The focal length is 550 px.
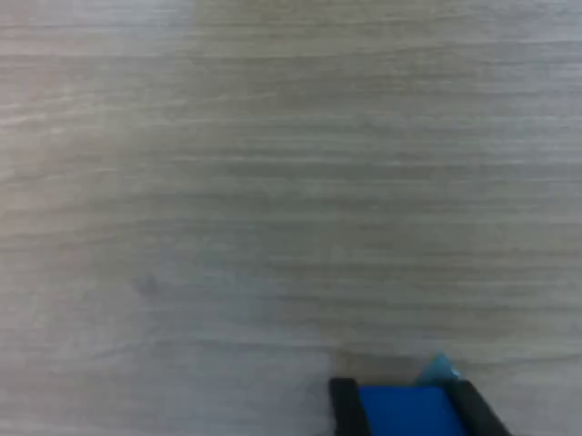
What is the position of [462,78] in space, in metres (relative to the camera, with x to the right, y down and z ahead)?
(0.043, -0.036, 0.141)

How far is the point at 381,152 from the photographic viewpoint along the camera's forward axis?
0.484 ft

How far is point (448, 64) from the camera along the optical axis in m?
0.140

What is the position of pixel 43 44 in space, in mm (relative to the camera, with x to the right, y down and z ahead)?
(-66, -47, 150)

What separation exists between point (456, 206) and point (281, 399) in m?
0.078

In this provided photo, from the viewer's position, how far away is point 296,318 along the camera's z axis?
0.532 feet

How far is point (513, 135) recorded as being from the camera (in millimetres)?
143

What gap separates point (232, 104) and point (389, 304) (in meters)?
0.071

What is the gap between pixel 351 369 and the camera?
0.164 m

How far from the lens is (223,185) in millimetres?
154

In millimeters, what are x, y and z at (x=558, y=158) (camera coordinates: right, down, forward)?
(68, -16, 143)

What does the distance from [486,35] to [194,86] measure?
75 millimetres

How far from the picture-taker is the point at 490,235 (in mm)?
150

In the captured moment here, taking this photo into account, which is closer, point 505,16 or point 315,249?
point 505,16

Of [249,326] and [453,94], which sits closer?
[453,94]

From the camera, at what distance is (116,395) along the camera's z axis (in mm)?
175

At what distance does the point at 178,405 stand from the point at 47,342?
45mm

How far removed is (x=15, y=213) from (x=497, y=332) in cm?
14.2

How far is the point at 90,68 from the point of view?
0.492 ft

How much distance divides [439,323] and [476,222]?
0.101 feet

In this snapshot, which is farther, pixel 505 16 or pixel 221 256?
pixel 221 256
